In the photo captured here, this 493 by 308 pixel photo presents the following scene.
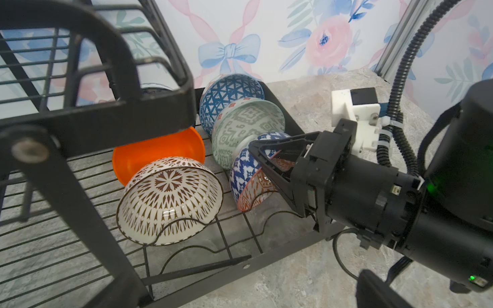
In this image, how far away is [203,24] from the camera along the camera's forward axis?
1.438 ft

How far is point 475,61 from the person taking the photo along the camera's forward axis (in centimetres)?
52.2

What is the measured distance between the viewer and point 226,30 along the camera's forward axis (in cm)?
46.3

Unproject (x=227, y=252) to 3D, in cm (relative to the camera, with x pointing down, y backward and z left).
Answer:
(12.1, -29.5, 2.5)

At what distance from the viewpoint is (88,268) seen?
0.872ft

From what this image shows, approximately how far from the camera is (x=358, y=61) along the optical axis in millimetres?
668

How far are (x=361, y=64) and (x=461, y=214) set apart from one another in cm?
66.2

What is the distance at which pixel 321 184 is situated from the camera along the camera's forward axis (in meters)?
0.162

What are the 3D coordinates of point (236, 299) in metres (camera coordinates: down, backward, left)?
(0.159, -0.263, 0.012)

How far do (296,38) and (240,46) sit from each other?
145 millimetres

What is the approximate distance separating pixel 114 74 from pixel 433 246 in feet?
0.657

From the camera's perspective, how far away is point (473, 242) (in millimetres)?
138

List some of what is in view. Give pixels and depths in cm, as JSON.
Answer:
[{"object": "dish rack", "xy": [97, 124], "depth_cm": 7.5}, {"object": "blue-and-orange bowl", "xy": [242, 173], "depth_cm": 26.9}]

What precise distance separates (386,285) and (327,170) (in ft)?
0.299

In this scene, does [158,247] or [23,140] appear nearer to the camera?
[23,140]

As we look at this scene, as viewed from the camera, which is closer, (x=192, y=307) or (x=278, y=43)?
(x=192, y=307)

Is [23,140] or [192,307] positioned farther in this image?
[192,307]

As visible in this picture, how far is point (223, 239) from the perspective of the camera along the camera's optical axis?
1.002ft
